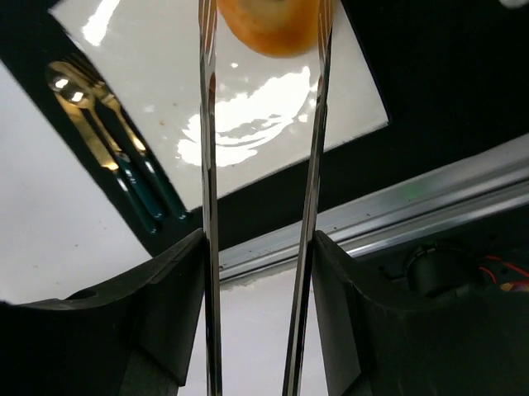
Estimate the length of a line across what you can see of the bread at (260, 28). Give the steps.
Physical size ~ 6.2 cm
Edge pixels: (230, 28), (317, 28)
Apparent size = 317 - 230 = 87 px
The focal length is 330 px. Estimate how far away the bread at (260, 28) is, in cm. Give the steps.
Depth = focal length * physical size / apparent size = 330 * 6.2 / 87 = 23.5 cm
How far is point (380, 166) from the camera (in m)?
0.281
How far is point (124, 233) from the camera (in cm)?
40.5
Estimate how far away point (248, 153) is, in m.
0.298
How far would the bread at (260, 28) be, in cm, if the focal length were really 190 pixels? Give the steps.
Depth = focal length * physical size / apparent size = 190 * 6.2 / 87 = 13.5 cm
